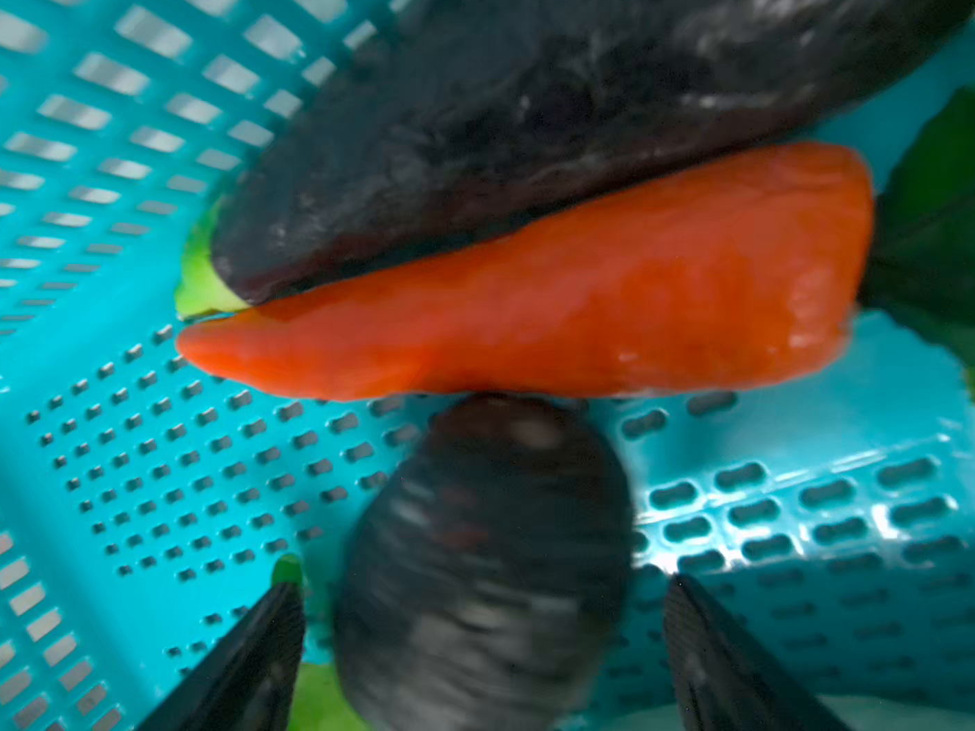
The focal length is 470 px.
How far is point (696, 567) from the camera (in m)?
0.118
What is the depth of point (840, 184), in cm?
6.4
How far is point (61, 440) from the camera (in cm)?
17.1
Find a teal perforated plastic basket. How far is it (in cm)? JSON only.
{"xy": [58, 499], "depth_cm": 18.0}
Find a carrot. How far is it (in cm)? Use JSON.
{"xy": [689, 283], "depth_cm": 6.9}
